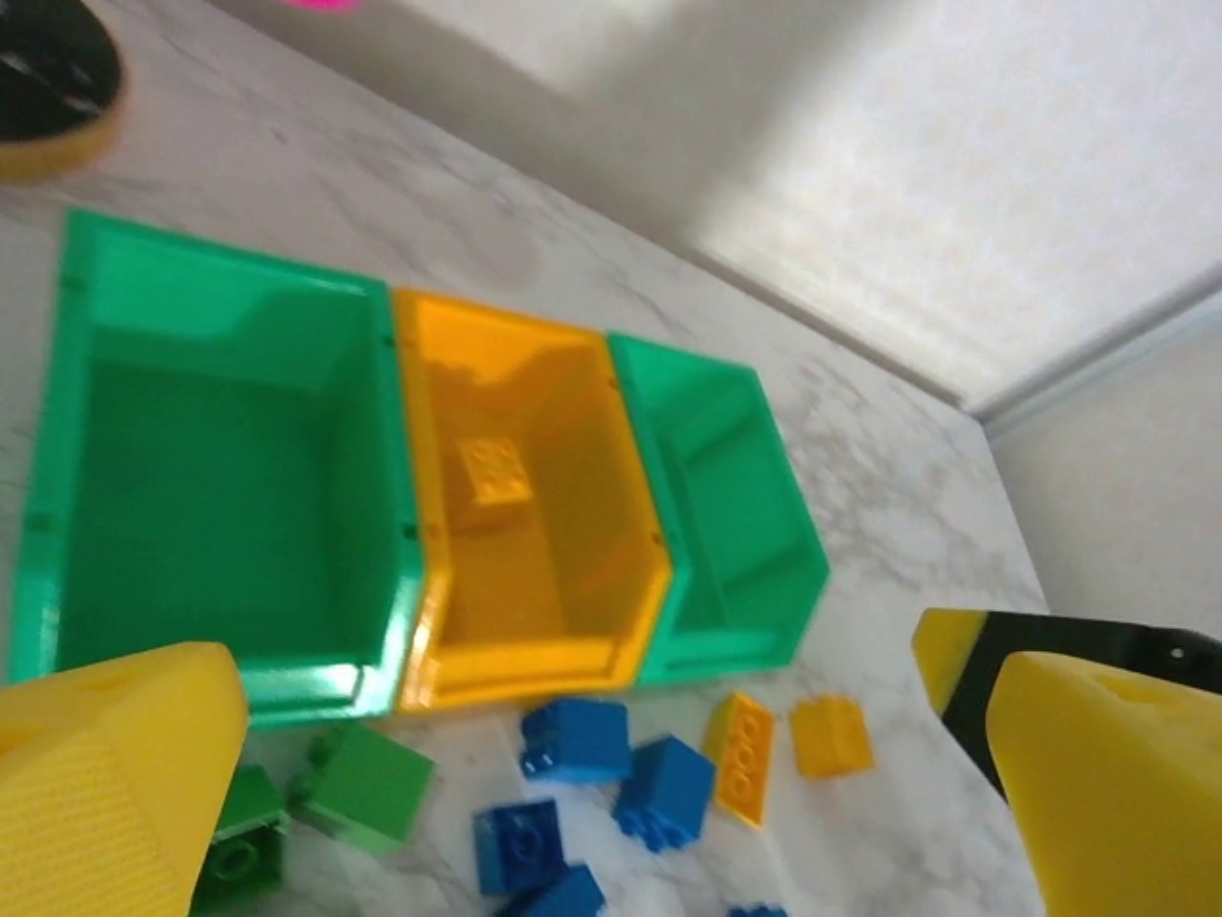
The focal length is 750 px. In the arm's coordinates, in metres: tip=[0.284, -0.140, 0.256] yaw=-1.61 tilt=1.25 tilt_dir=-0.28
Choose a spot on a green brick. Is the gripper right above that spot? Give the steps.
Green brick: pixel (363, 788)
Where the gripper would land: (212, 881)
Offset right in the picture ≈ 0.039 m
Offset up in the picture ≈ 0.033 m
Picture right, in the arm's axes = (cos(yaw), sin(yaw)) = (cos(-1.61), sin(-1.61)) = (-0.039, -0.999)
Picture up, in the arm's axes = (-sin(yaw), cos(yaw)) = (0.999, -0.039)
Move = offset right × picture right + offset up × picture up = 0.039 × (-0.039, -0.999) + 0.033 × (0.999, -0.039) = (0.031, -0.040) m
New position = tip + move = (0.284, -0.140) + (0.031, -0.040) = (0.315, -0.180) m
Length of the move = √(0.031² + (-0.040)²) = 0.051 m
Lined up (within 0.02 m)? 0.051 ≥ 0.02, so no
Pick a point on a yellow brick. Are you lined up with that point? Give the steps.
Yellow brick: pixel (829, 725)
Where the gripper would land: (212, 881)
Offset right in the picture ≈ 0.302 m
Offset up in the picture ≈ 0.106 m
Picture right, in the arm's axes = (cos(yaw), sin(yaw)) = (cos(-1.61), sin(-1.61)) = (-0.039, -0.999)
Picture up, in the arm's axes = (-sin(yaw), cos(yaw)) = (0.999, -0.039)
Move = offset right × picture right + offset up × picture up = 0.302 × (-0.039, -0.999) + 0.106 × (0.999, -0.039) = (0.094, -0.306) m
New position = tip + move = (0.284, -0.140) + (0.094, -0.306) = (0.378, -0.446) m
Length of the move = √(0.094² + (-0.306)²) = 0.320 m
Lined up (within 0.02 m)? 0.320 ≥ 0.02, so no
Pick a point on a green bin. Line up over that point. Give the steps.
Green bin: pixel (222, 495)
Where the gripper would land: (212, 881)
Offset right in the picture ≈ -0.040 m
Offset up in the picture ≈ 0.145 m
Picture right, in the arm's axes = (cos(yaw), sin(yaw)) = (cos(-1.61), sin(-1.61)) = (-0.039, -0.999)
Picture up, in the arm's axes = (-sin(yaw), cos(yaw)) = (0.999, -0.039)
Move = offset right × picture right + offset up × picture up = -0.040 × (-0.039, -0.999) + 0.145 × (0.999, -0.039) = (0.146, 0.034) m
New position = tip + move = (0.284, -0.140) + (0.146, 0.034) = (0.430, -0.106) m
Length of the move = √(0.146² + 0.034²) = 0.150 m
Lined up before moving (within 0.02 m)? 0.150 ≥ 0.02, so no
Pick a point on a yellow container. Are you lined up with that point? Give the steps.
Yellow container: pixel (545, 545)
Where the gripper would land: (212, 881)
Offset right in the picture ≈ 0.119 m
Offset up in the picture ≈ 0.175 m
Picture right, in the arm's axes = (cos(yaw), sin(yaw)) = (cos(-1.61), sin(-1.61)) = (-0.039, -0.999)
Picture up, in the arm's axes = (-sin(yaw), cos(yaw)) = (0.999, -0.039)
Move = offset right × picture right + offset up × picture up = 0.119 × (-0.039, -0.999) + 0.175 × (0.999, -0.039) = (0.170, -0.126) m
New position = tip + move = (0.284, -0.140) + (0.170, -0.126) = (0.454, -0.266) m
Length of the move = √(0.170² + (-0.126)²) = 0.212 m
Lined up (within 0.02 m)? 0.212 ≥ 0.02, so no
